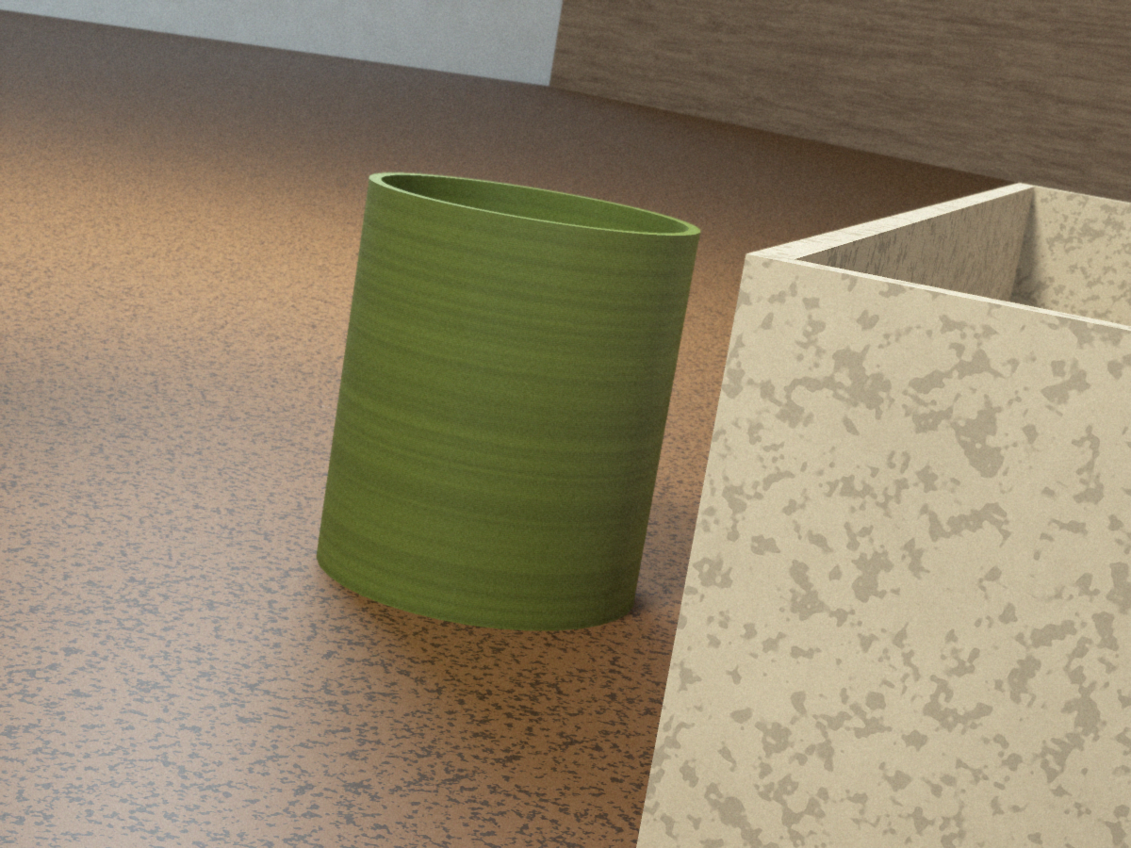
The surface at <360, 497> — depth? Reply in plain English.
45.5 centimetres.
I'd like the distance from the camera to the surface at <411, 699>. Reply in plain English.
The surface at <411, 699> sits about 39.3 centimetres away.
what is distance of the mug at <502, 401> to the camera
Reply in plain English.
Somewhere near 43.6 centimetres.
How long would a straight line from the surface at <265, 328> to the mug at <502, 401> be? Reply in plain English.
Roughly 36.8 centimetres in a straight line.
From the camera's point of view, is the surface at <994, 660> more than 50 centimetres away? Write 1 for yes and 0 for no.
0
